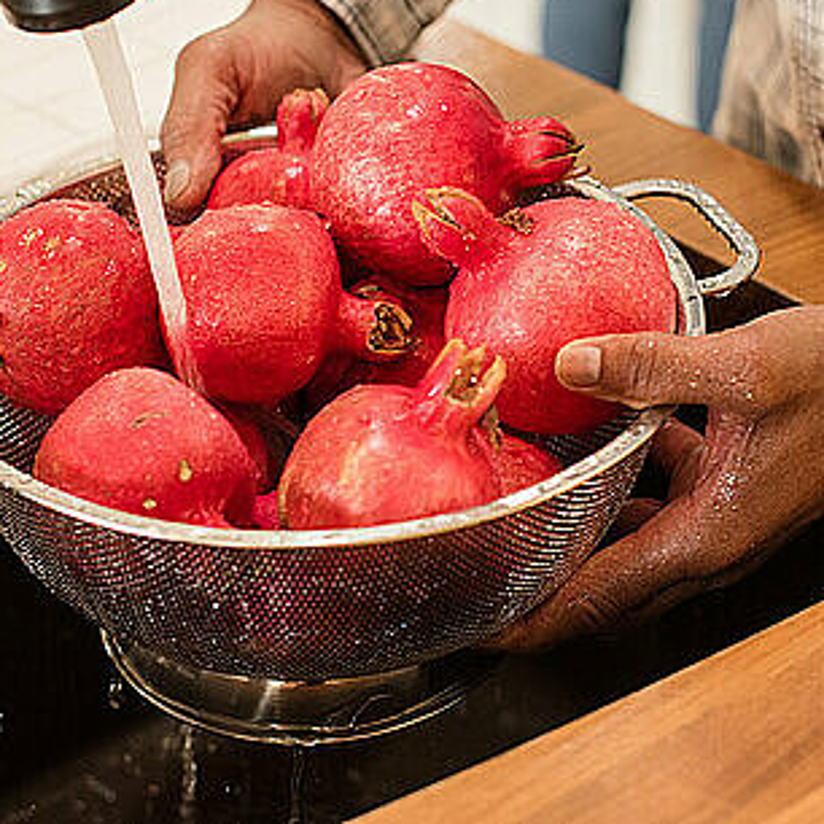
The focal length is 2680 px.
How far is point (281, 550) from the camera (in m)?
0.862
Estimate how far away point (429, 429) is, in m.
0.890
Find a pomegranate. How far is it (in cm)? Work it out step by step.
Position in the image: (418, 157)
Opposite edges: (311, 192), (558, 122)
Size in pixels = sqrt((558 - 311)**2 + (192 - 122)**2) = 257 px
Actual size ~ 9.4 cm
Distance from the camera = focal length * actual size / size in pixels = 2680 * 9.4 / 257 = 98.0 cm
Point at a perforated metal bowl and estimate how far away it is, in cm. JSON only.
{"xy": [262, 572], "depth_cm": 87.3}
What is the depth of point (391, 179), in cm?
96.8
